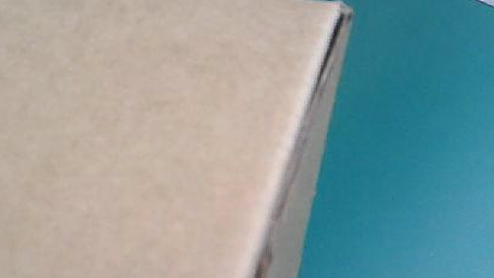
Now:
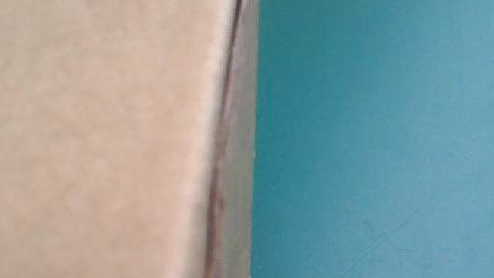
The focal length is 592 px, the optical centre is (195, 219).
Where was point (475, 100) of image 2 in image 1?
out of view
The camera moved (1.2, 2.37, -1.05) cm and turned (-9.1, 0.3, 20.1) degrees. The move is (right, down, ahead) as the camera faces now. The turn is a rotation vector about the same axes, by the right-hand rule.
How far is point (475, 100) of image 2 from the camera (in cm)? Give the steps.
Match in image 1: out of view, so can't triangulate
Depth by eye: about 27.2 cm
